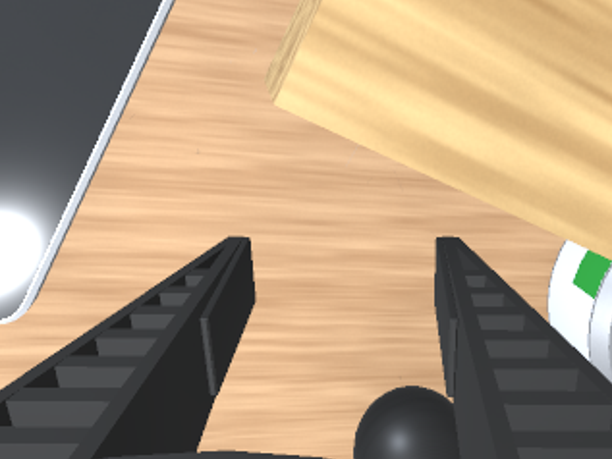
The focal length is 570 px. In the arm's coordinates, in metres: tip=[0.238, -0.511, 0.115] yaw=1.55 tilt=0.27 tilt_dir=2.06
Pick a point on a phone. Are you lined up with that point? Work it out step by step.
Phone: pixel (22, 22)
Spot straight below the gripper: (313, 195)
Offset right in the image ≈ -0.075 m
Offset up in the image ≈ 0.054 m
Image right, in the arm's axes = (cos(yaw), sin(yaw)) = (cos(1.55), sin(1.55)) = (0.021, 1.000)
Image up, in the arm's axes = (-sin(yaw), cos(yaw)) = (-1.000, 0.021)
Move = offset right * image right + offset up * image up = -0.075 * (0.021, 1.000) + 0.054 * (-1.000, 0.021) = (-0.056, -0.074) m
Target = tip + move = (0.238, -0.511) + (-0.056, -0.074) = (0.182, -0.585) m
Length of the move = sqrt((-0.056)^2 + (-0.074)^2) = 0.093 m
Lined up (within 0.02 m)? 0.093 >= 0.02, so no
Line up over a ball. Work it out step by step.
Ball: pixel (412, 436)
Spot straight below the gripper: (313, 195)
Offset right in the image ≈ 0.024 m
Offset up in the image ≈ -0.069 m
Image right, in the arm's axes = (cos(yaw), sin(yaw)) = (cos(1.55), sin(1.55)) = (0.021, 1.000)
Image up, in the arm's axes = (-sin(yaw), cos(yaw)) = (-1.000, 0.021)
Move = offset right * image right + offset up * image up = 0.024 * (0.021, 1.000) + (-0.069) * (-1.000, 0.021) = (0.070, 0.023) m
Target = tip + move = (0.238, -0.511) + (0.070, 0.023) = (0.308, -0.488) m
Length of the move = sqrt(0.070^2 + 0.023^2) = 0.074 m
Lined up before moving (within 0.02 m)? 0.074 >= 0.02, so no
